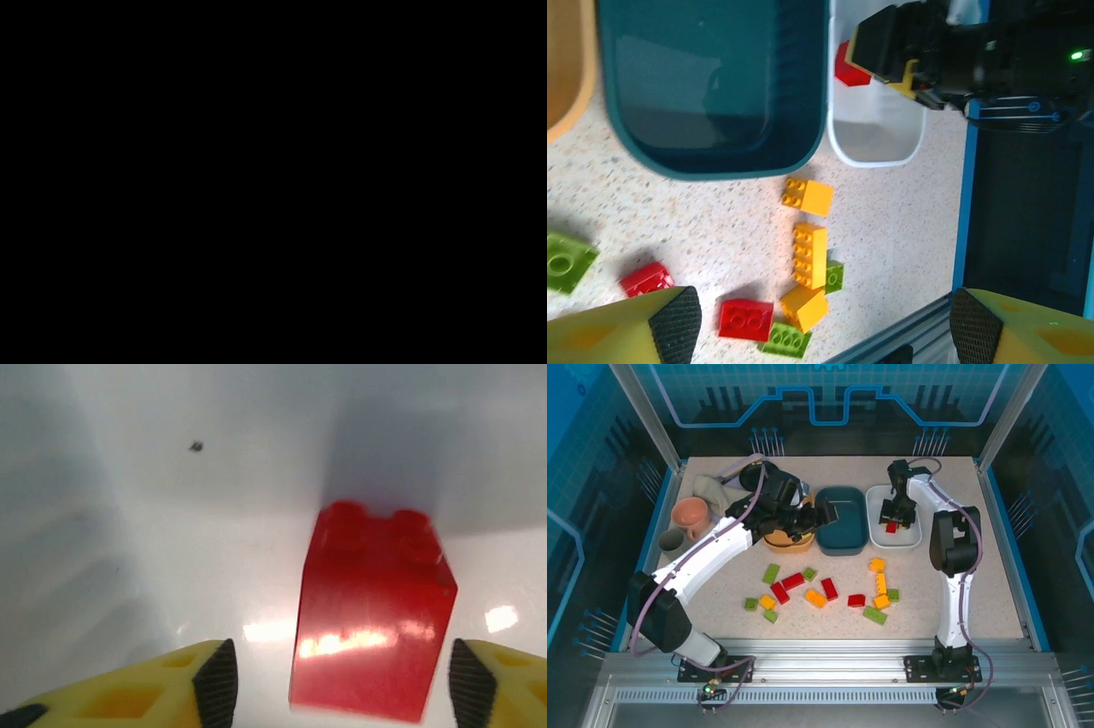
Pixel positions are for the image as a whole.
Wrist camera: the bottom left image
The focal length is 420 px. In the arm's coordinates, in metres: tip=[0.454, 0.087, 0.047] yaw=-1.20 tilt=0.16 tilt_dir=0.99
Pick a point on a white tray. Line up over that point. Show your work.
White tray: pixel (155, 375)
Where the gripper would land: (343, 660)
Gap right in the image ≈ -0.050 m
Gap up in the image ≈ 0.060 m
Image right, in the arm's axes = (cos(yaw), sin(yaw)) = (cos(-1.20), sin(-1.20)) = (0.362, -0.932)
Image up, in the arm's axes = (-sin(yaw), cos(yaw)) = (0.932, 0.362)
Move = gap right × image right + gap up × image up = -0.050 × (0.362, -0.932) + 0.060 × (0.932, 0.362) = (0.038, 0.068) m
Target = tip + move = (0.454, 0.087) + (0.038, 0.068) = (0.492, 0.155) m
Distance to move = √(0.038² + 0.068²) = 0.078 m
Lined up already (within 0.02 m)? 0.078 ≥ 0.02, so no
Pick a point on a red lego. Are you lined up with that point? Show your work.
Red lego: pixel (373, 612)
Where the gripper would land: (343, 660)
Gap right in the image ≈ 0.006 m
Gap up in the image ≈ 0.014 m
Image right, in the arm's axes = (cos(yaw), sin(yaw)) = (cos(-1.20), sin(-1.20)) = (0.362, -0.932)
Image up, in the arm's axes = (-sin(yaw), cos(yaw)) = (0.932, 0.362)
Move = gap right × image right + gap up × image up = 0.006 × (0.362, -0.932) + 0.014 × (0.932, 0.362) = (0.015, -0.001) m
Target = tip + move = (0.454, 0.087) + (0.015, -0.001) = (0.469, 0.086) m
Distance to move = √(0.015² + (-0.001)²) = 0.015 m
Lined up (within 0.02 m)? 0.015 < 0.02, so yes
